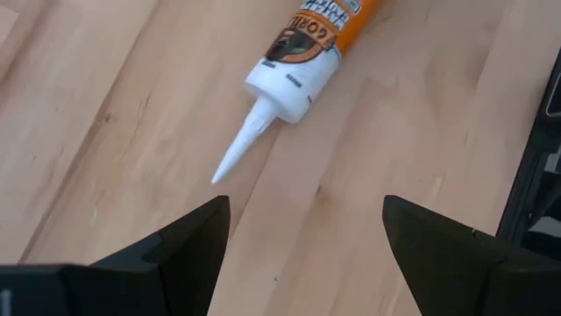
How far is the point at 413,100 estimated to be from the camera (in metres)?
0.238

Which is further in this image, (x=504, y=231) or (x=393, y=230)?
(x=504, y=231)

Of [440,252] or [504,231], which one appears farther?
[504,231]

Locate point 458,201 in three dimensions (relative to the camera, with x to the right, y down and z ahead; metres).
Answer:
(0.145, 0.034, 0.232)

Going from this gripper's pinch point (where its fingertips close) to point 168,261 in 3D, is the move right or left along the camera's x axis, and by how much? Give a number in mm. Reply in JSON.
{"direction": "left", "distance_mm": 35}

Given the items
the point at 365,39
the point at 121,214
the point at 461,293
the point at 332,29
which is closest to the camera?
the point at 461,293

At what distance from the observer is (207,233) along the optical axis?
0.268 ft

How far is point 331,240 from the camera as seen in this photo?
22.3 cm

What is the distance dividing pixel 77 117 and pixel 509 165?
356 mm

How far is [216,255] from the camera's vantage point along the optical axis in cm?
9.1

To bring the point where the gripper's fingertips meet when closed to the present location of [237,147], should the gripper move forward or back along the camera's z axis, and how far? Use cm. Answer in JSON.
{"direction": "forward", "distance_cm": 9.7}

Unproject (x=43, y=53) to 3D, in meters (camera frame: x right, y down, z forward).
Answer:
(-0.191, -0.086, 0.225)

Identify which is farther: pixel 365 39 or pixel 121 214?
pixel 365 39

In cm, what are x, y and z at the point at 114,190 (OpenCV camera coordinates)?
(-13.0, 2.3, 21.8)

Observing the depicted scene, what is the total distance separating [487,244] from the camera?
0.067m

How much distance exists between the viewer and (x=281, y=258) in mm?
219

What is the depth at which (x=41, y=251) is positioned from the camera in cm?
21.0

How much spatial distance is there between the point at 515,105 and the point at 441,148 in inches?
3.16

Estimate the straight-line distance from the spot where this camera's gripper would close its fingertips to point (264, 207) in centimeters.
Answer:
11.7

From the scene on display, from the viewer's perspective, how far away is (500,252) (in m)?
0.063

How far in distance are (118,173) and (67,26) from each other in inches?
5.02

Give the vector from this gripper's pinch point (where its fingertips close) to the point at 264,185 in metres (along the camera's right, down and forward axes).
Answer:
(-0.025, 0.001, 0.114)

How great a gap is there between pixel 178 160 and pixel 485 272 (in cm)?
20.6

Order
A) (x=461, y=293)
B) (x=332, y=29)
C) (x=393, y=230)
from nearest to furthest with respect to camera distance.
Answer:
(x=461, y=293) < (x=393, y=230) < (x=332, y=29)

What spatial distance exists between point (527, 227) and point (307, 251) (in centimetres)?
18.4

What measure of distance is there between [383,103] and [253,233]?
0.491ft

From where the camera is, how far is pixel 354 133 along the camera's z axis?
23.2 cm
